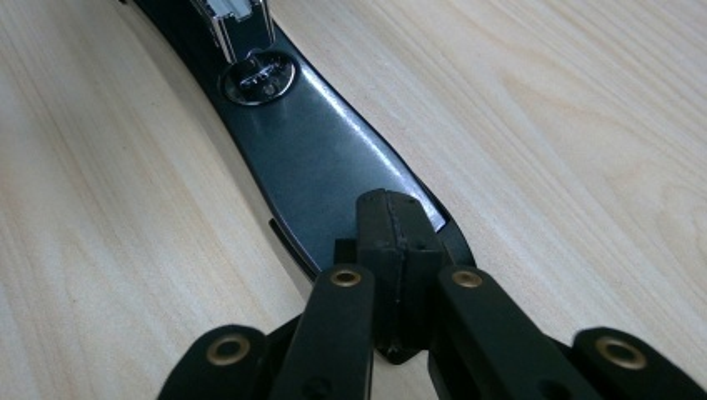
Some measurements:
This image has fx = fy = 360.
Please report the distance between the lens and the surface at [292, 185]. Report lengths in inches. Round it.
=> ~5 in.
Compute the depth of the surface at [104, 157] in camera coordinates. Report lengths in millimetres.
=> ~138 mm.
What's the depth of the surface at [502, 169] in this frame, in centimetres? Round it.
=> ~14 cm.
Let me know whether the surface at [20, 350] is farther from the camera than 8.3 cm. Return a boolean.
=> True
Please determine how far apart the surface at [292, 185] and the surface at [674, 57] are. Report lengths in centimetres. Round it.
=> ~18 cm.
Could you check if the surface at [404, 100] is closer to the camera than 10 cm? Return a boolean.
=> False
